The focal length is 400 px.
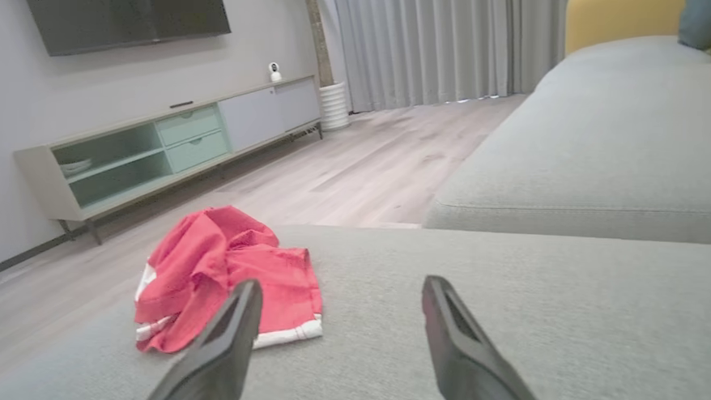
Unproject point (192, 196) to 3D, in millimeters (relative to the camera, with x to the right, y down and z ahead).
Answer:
(-1003, -22, 2426)

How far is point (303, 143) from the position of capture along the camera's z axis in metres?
3.317

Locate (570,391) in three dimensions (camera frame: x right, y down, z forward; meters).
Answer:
(0.114, 0.101, 0.202)

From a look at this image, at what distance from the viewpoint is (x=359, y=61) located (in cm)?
418.4

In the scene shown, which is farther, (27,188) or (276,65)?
(276,65)

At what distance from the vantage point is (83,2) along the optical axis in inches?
81.60

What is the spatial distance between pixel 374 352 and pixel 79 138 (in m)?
2.095

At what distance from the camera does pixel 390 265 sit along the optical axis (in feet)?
1.255

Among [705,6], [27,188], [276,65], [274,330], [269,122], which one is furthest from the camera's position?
[276,65]

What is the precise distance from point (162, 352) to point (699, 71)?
4.637 ft

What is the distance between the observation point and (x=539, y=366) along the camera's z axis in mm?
222

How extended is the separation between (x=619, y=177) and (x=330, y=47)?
3682mm

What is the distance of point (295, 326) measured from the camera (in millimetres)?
293

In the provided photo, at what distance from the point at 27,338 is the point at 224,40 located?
239.2 centimetres

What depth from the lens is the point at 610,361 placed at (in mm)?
216

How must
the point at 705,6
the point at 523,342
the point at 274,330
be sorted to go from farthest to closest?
the point at 705,6 > the point at 274,330 > the point at 523,342

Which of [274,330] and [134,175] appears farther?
[134,175]

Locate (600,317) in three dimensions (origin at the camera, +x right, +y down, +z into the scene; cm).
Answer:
(15.7, 7.6, 25.3)

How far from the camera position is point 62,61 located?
206.2 centimetres

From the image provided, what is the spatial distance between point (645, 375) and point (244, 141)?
2646 mm

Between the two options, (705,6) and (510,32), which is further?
(510,32)

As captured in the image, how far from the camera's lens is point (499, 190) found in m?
0.604

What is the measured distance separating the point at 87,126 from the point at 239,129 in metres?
0.845
